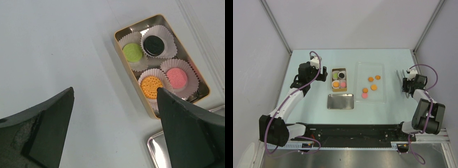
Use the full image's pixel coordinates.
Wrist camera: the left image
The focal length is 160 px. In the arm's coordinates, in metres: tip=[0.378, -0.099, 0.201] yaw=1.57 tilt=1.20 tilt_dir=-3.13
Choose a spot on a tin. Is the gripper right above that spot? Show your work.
Tin: pixel (139, 24)
Going straight down, the gripper lands at: (119, 110)
Error right in the picture ≈ 0.047 m
Error up in the picture ≈ 0.176 m
Picture right, in the arm's axes = (cos(yaw), sin(yaw)) = (cos(1.57), sin(1.57)) = (0.001, 1.000)
Picture up, in the arm's axes = (-sin(yaw), cos(yaw)) = (-1.000, 0.001)
Move = error right * picture right + error up * picture up = 0.047 * (0.001, 1.000) + 0.176 * (-1.000, 0.001) = (-0.176, 0.047) m
Target = tip + move = (0.378, -0.099) + (-0.176, 0.047) = (0.202, -0.052) m
Distance to move = sqrt((-0.176)^2 + 0.047^2) = 0.182 m
Lined up (within 0.02 m)? 0.182 >= 0.02, so no
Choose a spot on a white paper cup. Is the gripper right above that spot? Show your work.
White paper cup: pixel (170, 39)
Going straight down, the gripper lands at: (119, 110)
Error right in the picture ≈ 0.110 m
Error up in the picture ≈ 0.142 m
Picture right, in the arm's axes = (cos(yaw), sin(yaw)) = (cos(1.57), sin(1.57)) = (0.001, 1.000)
Picture up, in the arm's axes = (-sin(yaw), cos(yaw)) = (-1.000, 0.001)
Move = error right * picture right + error up * picture up = 0.110 * (0.001, 1.000) + 0.142 * (-1.000, 0.001) = (-0.142, 0.110) m
Target = tip + move = (0.378, -0.099) + (-0.142, 0.110) = (0.236, 0.011) m
Distance to move = sqrt((-0.142)^2 + 0.110^2) = 0.180 m
Lined up (within 0.02 m)? 0.180 >= 0.02, so no
